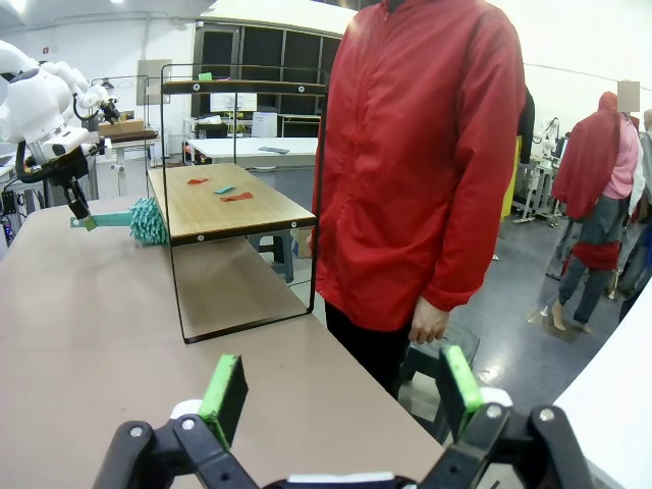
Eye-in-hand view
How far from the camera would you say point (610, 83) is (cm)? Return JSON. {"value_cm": 375.6}
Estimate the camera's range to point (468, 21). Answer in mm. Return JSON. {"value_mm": 453}
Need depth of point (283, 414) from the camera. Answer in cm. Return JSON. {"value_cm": 39.2}
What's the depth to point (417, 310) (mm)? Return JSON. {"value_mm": 610}
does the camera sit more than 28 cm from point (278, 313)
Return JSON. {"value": true}
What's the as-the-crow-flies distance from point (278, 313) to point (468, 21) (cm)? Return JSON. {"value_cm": 55.2}
